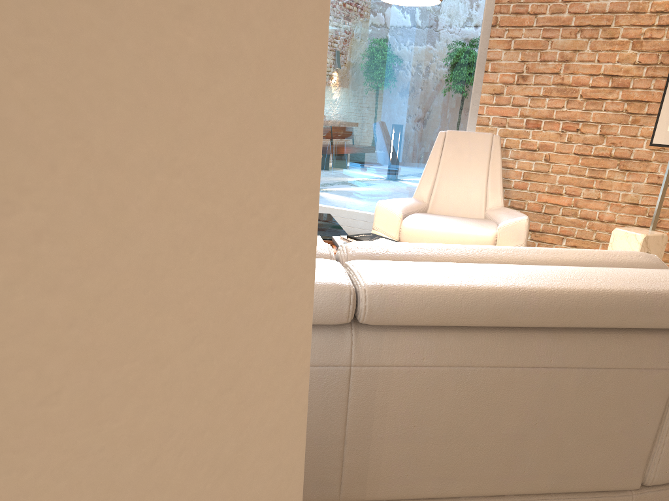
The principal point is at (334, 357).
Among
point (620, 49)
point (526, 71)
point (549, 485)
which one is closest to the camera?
point (549, 485)

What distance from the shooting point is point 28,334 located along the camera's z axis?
1.31 feet

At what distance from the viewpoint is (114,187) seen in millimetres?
428

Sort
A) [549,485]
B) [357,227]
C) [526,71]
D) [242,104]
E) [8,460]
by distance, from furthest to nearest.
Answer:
[357,227]
[526,71]
[549,485]
[242,104]
[8,460]

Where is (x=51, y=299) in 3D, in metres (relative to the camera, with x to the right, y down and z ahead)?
(-0.20, -0.04, 0.41)

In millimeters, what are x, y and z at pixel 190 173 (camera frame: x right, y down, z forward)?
(-124, -157, 489)

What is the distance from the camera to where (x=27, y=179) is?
1.21 feet

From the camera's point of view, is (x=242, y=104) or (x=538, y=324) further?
(x=538, y=324)

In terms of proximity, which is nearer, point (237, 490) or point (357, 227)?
point (237, 490)

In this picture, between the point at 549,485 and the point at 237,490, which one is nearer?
the point at 237,490

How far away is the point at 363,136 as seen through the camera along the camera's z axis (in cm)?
506

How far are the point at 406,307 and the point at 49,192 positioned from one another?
2.74 feet

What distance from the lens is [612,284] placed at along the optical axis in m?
1.25

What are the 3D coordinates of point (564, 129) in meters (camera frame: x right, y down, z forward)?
(1.67, -1.65, 4.14)

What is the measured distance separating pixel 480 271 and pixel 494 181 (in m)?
3.19

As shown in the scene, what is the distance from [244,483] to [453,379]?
0.67 m

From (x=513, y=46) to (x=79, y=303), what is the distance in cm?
458

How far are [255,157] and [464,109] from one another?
14.8 ft

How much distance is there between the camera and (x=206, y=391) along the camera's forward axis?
58 cm

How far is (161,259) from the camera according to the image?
486 millimetres

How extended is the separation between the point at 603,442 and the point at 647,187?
10.9 feet

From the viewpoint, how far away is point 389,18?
4631 mm

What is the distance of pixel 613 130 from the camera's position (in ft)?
13.1
